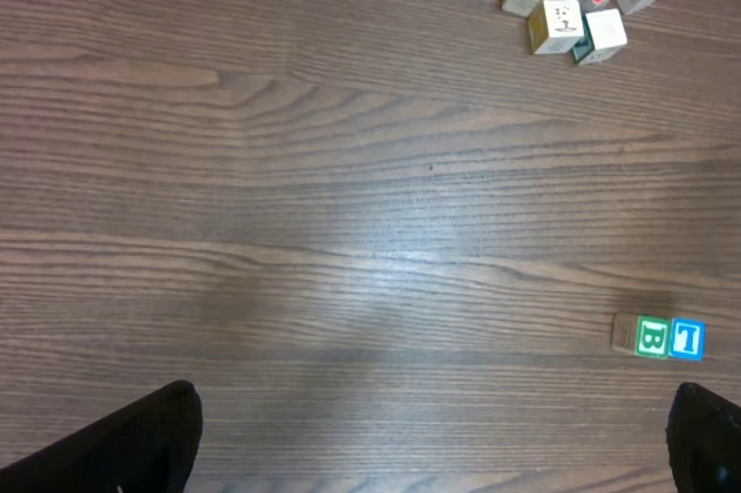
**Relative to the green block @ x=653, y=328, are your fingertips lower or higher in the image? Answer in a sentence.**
In the image, the fingertips appear lower than the green block @ x=653, y=328.

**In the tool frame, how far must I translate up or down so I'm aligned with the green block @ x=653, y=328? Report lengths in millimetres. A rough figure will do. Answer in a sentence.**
The up/down move of the end effector in its own frame that lines it up with the green block @ x=653, y=328 is 132 millimetres down.

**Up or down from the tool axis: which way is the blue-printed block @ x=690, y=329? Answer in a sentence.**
For pointing at the blue-printed block @ x=690, y=329, the required vertical shift in the gripper's own frame is down.

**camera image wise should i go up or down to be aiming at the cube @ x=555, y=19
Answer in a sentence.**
It has to go up to point at the cube @ x=555, y=19.

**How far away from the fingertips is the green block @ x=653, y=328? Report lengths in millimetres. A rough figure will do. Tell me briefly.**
301 millimetres away.

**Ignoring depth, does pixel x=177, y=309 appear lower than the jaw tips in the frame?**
No.

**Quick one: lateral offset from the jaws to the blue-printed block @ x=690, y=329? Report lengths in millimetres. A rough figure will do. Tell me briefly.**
205 millimetres right.

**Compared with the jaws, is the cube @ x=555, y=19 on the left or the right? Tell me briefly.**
Easy: right.

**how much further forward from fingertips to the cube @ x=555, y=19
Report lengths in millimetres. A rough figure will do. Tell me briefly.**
Roughly 314 millimetres.

